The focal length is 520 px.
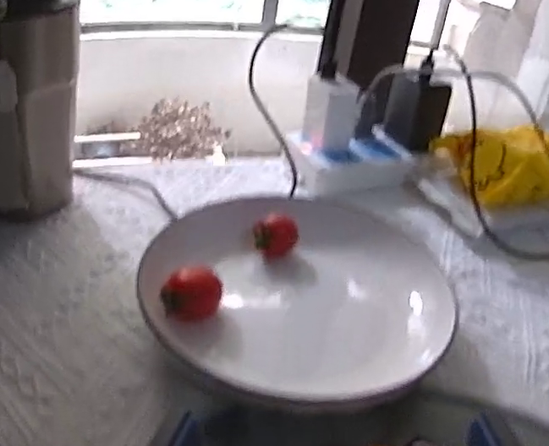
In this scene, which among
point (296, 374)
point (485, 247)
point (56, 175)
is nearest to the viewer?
point (296, 374)

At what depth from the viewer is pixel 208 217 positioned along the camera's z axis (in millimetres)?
330

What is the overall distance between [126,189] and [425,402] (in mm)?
274

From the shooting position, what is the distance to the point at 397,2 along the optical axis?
475 mm

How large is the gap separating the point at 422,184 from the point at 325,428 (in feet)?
0.86

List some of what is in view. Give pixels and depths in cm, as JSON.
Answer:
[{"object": "steel tumbler", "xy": [29, 102], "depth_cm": 29.8}, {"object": "white plate", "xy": [334, 373], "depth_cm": 25.6}, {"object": "yellow bag", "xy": [510, 165], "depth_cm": 38.2}]

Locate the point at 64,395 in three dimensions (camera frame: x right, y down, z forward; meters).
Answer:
(-0.105, 0.081, 0.231)

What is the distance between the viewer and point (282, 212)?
350mm

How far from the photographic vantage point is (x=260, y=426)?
230 millimetres

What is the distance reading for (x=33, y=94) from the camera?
0.978 feet

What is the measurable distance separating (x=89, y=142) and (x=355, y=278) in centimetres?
163.8

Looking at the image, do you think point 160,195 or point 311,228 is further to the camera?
point 160,195

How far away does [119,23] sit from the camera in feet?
5.61

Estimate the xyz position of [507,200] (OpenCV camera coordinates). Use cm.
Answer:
(18.8, -2.2, 39.1)

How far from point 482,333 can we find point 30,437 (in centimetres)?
26.7

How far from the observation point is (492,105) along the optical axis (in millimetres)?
2027

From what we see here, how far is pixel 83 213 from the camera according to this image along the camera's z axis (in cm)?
36.4

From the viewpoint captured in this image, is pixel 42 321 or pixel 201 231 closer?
pixel 42 321
